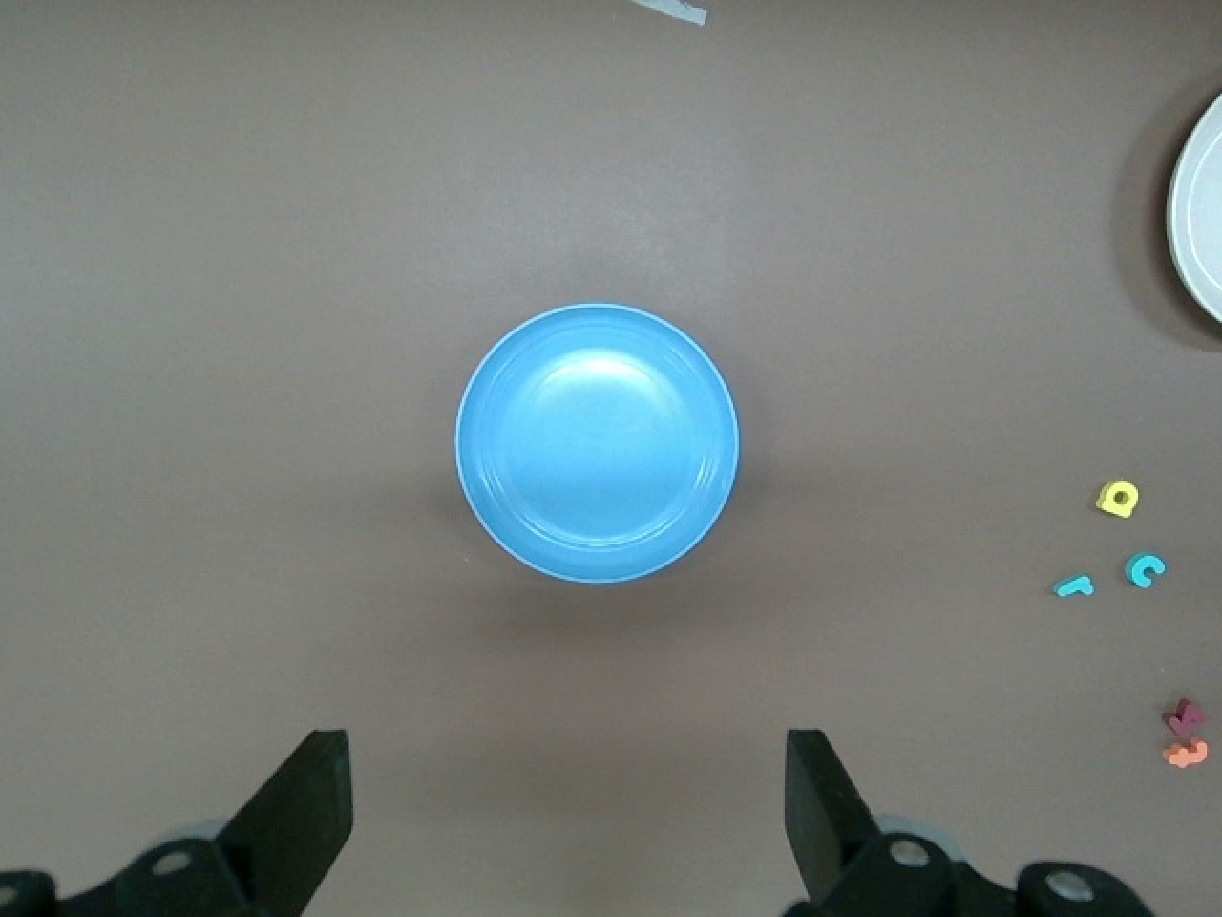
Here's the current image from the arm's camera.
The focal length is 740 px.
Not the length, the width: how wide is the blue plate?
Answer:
7.8 inches.
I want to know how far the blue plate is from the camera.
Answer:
21.1 inches.
